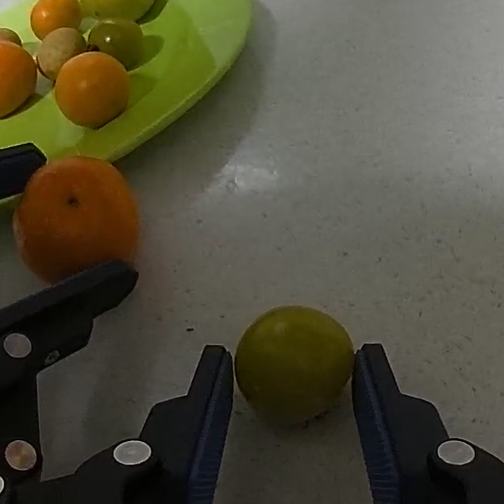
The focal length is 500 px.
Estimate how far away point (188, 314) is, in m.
0.148
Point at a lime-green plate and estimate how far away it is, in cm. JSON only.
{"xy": [197, 25], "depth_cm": 23.5}
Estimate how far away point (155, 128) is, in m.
0.174
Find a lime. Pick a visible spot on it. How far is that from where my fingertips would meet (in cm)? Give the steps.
Where the fingertips would meet: at (295, 361), depth ≈ 12.9 cm
Lime: at (295, 356), depth ≈ 11.1 cm
Forward = object depth - fingertip depth = 11.1 - 12.9 = -1.8 cm
Right of the fingertips ≈ 0.0 cm
Down from the fingertips ≈ -0.7 cm
Distance = sqrt(forward^2 + right^2 + down^2) = sqrt((-1.8)^2 + 0.0^2 + (-0.7)^2) = 1.9 cm
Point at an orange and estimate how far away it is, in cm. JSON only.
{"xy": [76, 214], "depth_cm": 13.3}
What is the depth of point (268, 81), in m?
0.218
